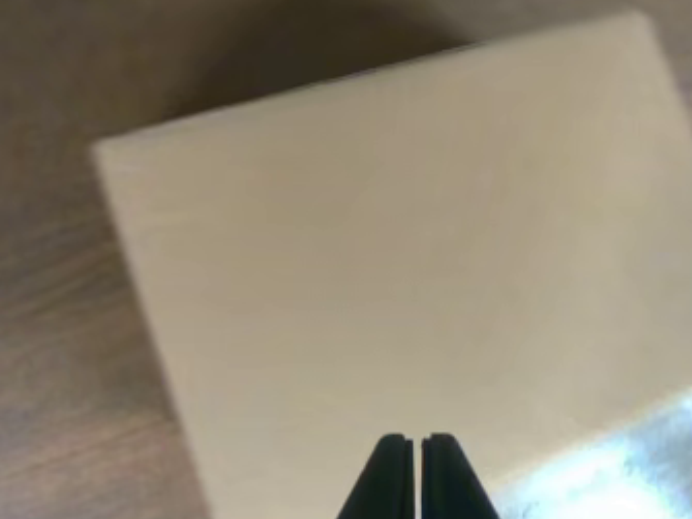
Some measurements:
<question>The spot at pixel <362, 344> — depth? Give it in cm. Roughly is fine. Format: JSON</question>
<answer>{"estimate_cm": 22}</answer>
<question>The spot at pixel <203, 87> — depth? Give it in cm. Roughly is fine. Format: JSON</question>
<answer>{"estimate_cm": 30}</answer>
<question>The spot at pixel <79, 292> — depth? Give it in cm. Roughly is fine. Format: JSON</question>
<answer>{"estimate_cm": 30}</answer>
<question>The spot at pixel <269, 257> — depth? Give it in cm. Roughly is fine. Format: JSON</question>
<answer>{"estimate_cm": 21}</answer>
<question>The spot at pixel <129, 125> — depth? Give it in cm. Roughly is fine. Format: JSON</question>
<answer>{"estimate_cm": 30}</answer>
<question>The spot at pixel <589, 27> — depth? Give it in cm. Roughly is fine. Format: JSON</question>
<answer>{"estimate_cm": 23}</answer>
